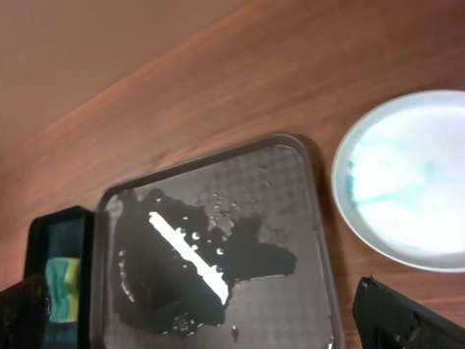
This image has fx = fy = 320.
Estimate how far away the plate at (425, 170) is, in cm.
33.4
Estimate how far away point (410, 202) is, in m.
0.336
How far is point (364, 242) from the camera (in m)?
0.355
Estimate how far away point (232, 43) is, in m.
0.548
